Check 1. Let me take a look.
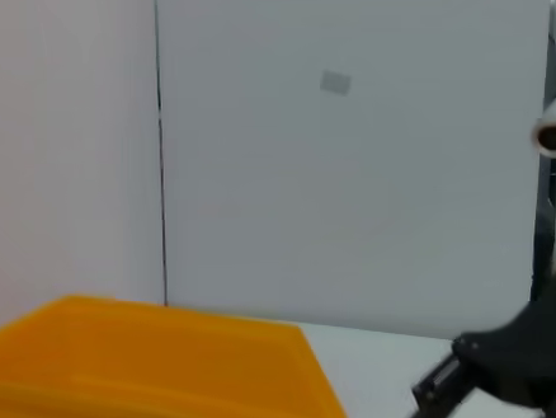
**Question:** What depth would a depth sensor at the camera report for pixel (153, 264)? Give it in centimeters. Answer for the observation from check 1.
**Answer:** 87.0 cm

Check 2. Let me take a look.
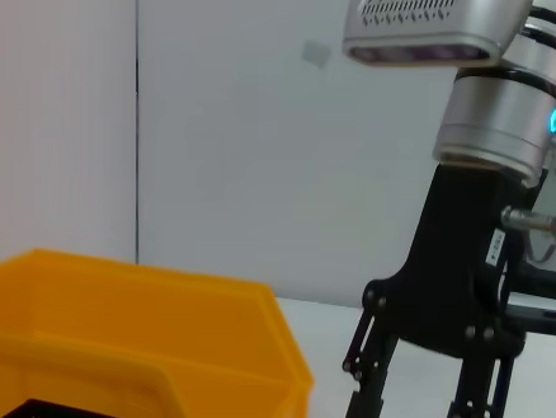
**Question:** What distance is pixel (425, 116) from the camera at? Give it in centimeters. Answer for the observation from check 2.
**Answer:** 77.4 cm

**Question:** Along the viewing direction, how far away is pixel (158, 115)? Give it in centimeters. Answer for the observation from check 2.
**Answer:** 84.4 cm

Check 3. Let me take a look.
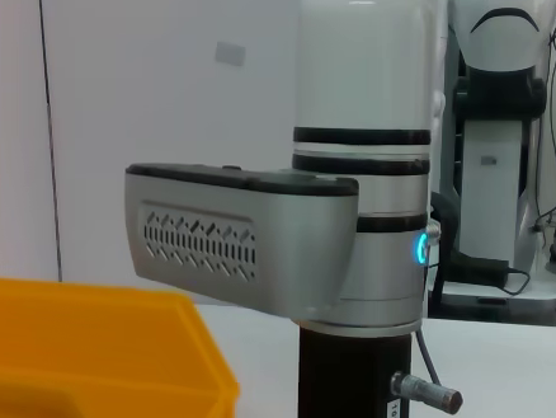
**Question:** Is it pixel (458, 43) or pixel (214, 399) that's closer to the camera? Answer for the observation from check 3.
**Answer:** Pixel (214, 399)

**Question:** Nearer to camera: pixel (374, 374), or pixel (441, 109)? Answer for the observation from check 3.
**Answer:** Pixel (374, 374)

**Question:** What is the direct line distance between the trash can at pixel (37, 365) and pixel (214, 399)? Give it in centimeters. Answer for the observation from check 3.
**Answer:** 12.5 cm

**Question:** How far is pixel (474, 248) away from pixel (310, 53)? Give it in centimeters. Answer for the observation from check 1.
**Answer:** 26.0 cm

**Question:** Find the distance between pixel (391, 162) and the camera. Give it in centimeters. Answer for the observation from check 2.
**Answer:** 79.1 cm

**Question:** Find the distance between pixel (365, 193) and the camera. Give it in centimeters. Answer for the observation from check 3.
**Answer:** 31.5 cm

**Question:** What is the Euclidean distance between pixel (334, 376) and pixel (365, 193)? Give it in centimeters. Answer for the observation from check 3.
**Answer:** 8.2 cm

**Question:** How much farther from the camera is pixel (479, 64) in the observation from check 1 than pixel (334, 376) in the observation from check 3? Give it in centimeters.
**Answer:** 42.0 cm

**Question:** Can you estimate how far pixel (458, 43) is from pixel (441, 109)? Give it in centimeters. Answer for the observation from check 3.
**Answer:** 19.8 cm

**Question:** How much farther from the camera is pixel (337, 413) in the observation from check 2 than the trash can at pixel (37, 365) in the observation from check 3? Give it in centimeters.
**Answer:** 7.9 cm

